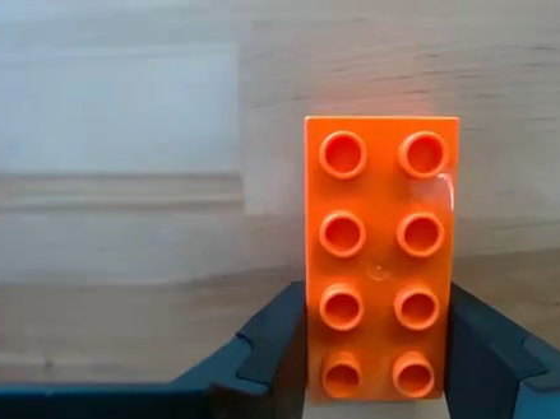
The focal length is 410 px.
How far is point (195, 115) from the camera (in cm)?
10.0
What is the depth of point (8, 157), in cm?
10.5
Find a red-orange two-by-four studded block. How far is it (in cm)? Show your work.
Position in the image: (380, 158)
Opposite edges: (382, 117), (382, 399)
Span in the image = 399 - 117 = 282 px
Real span ≈ 5.9 cm
Depth = focal length · real span / span in the image = 410 · 5.9 / 282 = 8.6 cm
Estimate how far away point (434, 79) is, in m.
0.10
